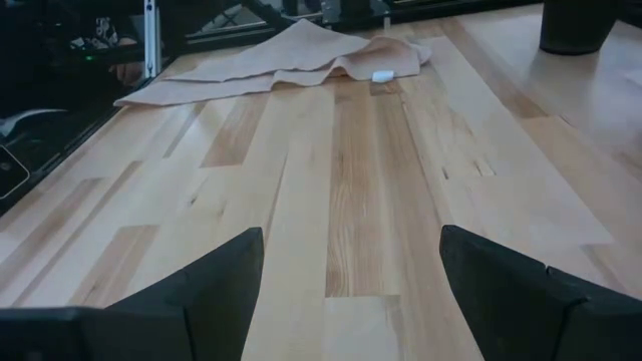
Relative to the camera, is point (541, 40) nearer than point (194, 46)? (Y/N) Y.
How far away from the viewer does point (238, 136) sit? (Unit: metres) 0.36 m.
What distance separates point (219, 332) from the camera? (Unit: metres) 0.07 m.
